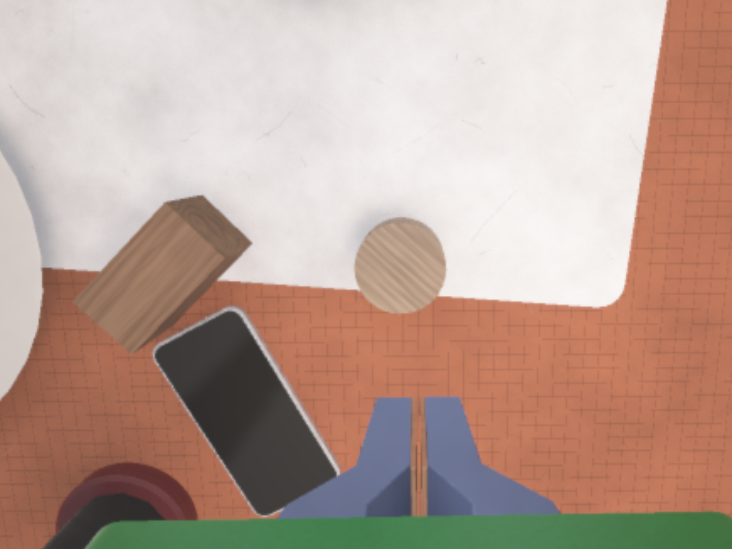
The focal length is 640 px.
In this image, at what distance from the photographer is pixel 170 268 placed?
1.187ft

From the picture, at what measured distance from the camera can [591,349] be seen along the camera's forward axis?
41.3 centimetres

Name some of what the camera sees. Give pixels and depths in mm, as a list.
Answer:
- phone [246, 410]: 431 mm
- cylinder [401, 265]: 379 mm
- block [162, 271]: 363 mm

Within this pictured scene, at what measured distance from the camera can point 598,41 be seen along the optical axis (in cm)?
37.8

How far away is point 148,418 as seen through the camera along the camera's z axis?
44.7 centimetres

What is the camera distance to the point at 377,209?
407mm

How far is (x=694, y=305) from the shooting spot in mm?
402
